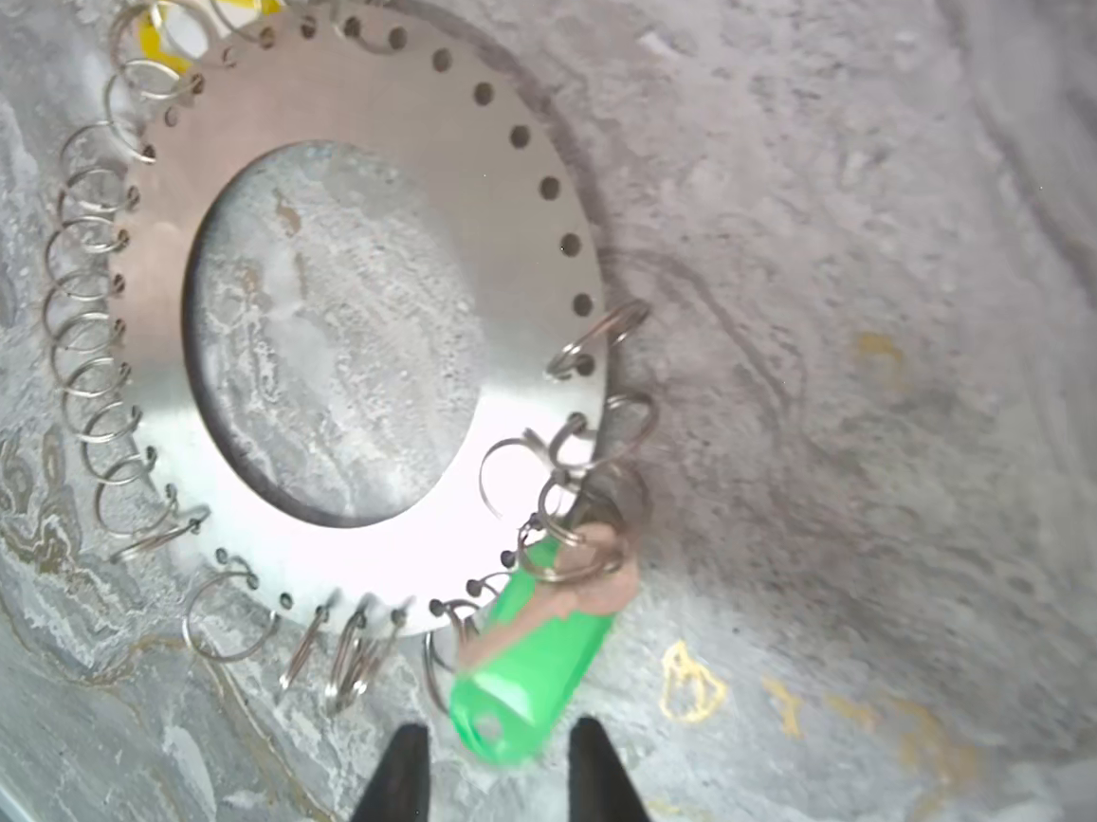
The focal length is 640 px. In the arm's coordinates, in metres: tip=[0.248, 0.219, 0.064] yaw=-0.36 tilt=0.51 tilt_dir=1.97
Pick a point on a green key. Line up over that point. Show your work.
Green key: pixel (523, 673)
Going straight down, the gripper lands at: (553, 640)
Error right in the image ≈ -0.005 m
Error up in the image ≈ -0.005 m
Image right, in the arm's axes = (cos(yaw), sin(yaw)) = (cos(-0.36), sin(-0.36)) = (0.936, -0.352)
Image up, in the arm's axes = (-sin(yaw), cos(yaw)) = (0.352, 0.936)
Move = error right × image right + error up × image up = -0.005 × (0.936, -0.352) + (-0.005) × (0.352, 0.936) = (-0.006, -0.003) m
New position = tip + move = (0.248, 0.219) + (-0.006, -0.003) = (0.242, 0.216) m
Length of the move = √((-0.006)² + (-0.003)²) = 0.007 m
Lined up before the move (within 0.02 m)? 0.007 < 0.02, so yes
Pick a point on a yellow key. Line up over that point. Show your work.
Yellow key: pixel (193, 22)
Going straight down, the gripper lands at: (553, 640)
Error right in the image ≈ -0.098 m
Error up in the image ≈ 0.131 m
Image right, in the arm's axes = (cos(yaw), sin(yaw)) = (cos(-0.36), sin(-0.36)) = (0.936, -0.352)
Image up, in the arm's axes = (-sin(yaw), cos(yaw)) = (0.352, 0.936)
Move = error right × image right + error up × image up = -0.098 × (0.936, -0.352) + 0.131 × (0.352, 0.936) = (-0.046, 0.157) m
New position = tip + move = (0.248, 0.219) + (-0.046, 0.157) = (0.202, 0.376) m
Length of the move = √((-0.046)² + 0.157²) = 0.164 m
Lined up before the move (within 0.02 m)? 0.164 ≥ 0.02, so no
